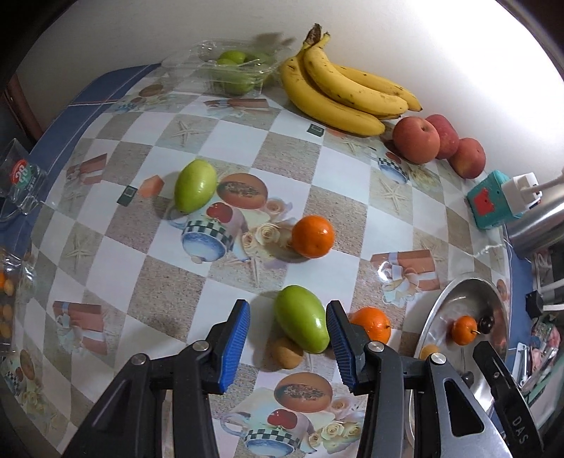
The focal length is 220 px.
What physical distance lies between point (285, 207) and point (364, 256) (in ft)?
0.306

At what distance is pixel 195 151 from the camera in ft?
0.713

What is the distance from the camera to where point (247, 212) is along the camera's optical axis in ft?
0.673

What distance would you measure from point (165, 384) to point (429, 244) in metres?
0.284

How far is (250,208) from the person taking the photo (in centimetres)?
20.7

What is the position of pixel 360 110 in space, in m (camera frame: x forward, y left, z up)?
(0.239, -0.102, 0.187)

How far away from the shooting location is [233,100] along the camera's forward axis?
0.841 feet

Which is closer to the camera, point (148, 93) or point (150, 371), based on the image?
point (150, 371)

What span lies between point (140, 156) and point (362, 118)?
0.951ft

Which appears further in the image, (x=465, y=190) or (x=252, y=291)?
(x=465, y=190)

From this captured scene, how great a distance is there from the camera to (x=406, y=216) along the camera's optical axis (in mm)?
232

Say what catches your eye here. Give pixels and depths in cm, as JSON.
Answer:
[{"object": "bowl", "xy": [458, 292], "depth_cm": 19.9}, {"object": "green fruit", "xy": [300, 323], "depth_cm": 14.7}, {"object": "small brown fruit", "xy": [286, 351], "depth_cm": 15.1}, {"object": "table", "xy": [317, 166], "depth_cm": 23.1}]

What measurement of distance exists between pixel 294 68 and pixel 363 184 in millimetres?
191

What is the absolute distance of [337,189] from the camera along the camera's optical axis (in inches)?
8.86

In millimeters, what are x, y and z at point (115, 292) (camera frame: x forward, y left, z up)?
(160, 166, -44)

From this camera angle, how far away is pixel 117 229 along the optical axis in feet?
0.585

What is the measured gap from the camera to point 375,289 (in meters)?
0.199
